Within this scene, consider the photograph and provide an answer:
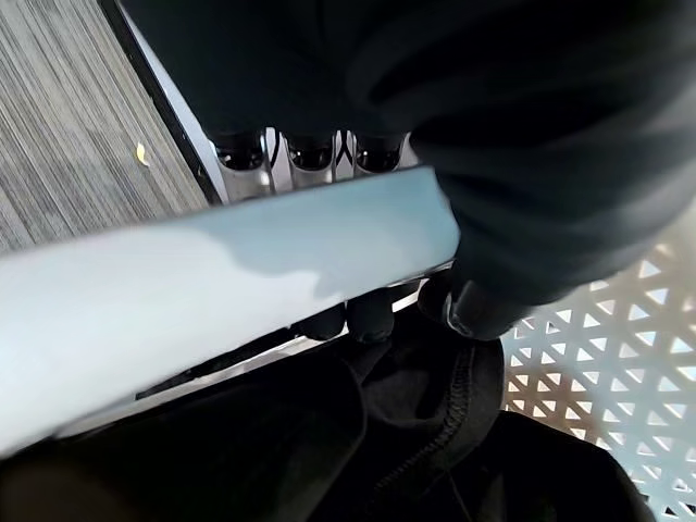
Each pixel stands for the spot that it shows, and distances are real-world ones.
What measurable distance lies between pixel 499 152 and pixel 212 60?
0.210ft

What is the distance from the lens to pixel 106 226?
67.0 cm

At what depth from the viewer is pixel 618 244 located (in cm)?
7.6

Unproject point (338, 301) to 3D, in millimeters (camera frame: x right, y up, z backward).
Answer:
(-5, -6, -95)

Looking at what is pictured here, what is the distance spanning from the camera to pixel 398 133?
0.075 metres

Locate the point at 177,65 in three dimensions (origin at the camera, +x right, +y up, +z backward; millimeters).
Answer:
(-40, 49, -77)

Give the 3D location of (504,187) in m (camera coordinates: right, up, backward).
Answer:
(0.032, 0.020, -0.074)

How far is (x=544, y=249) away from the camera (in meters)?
0.082

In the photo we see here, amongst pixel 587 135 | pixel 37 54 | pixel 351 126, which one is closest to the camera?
pixel 587 135

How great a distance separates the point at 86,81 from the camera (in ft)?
2.363

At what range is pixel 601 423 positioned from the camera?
0.206 metres

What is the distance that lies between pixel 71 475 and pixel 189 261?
0.059m

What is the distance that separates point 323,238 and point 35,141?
0.813 m

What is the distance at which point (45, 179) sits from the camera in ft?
2.005

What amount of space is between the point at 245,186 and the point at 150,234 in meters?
0.037

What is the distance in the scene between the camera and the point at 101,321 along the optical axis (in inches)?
2.63

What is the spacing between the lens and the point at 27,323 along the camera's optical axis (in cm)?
6.5

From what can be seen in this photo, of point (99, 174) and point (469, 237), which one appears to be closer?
point (469, 237)

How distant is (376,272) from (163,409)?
77 mm

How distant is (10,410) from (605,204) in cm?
12.6

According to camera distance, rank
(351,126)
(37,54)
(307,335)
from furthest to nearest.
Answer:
1. (37,54)
2. (307,335)
3. (351,126)

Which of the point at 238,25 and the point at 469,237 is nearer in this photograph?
the point at 238,25

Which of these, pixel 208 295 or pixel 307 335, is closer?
pixel 208 295
